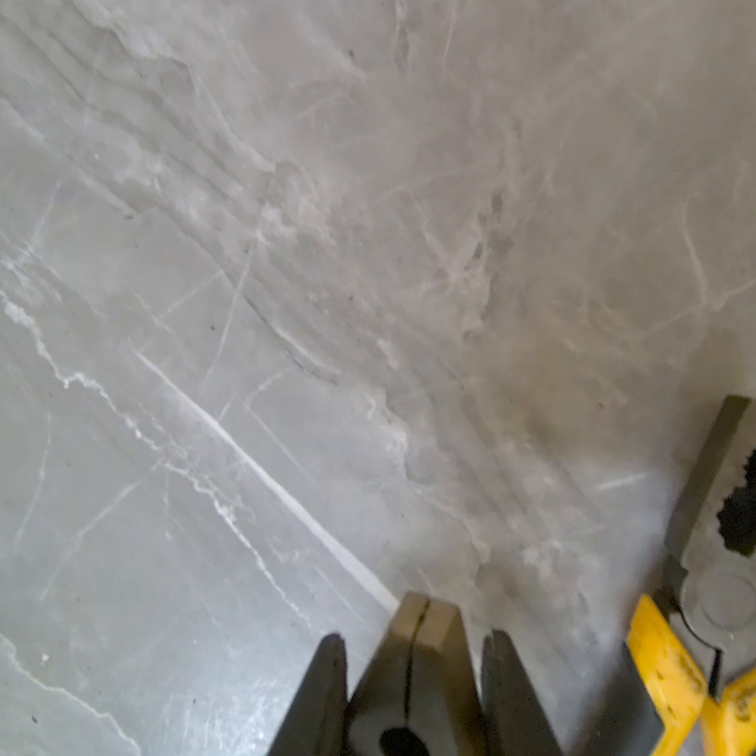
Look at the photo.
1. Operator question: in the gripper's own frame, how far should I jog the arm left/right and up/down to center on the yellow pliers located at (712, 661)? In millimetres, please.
right 72 millimetres, then down 24 millimetres
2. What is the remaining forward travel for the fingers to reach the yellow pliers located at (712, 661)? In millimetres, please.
18 millimetres
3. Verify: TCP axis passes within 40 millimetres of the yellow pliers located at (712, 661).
no
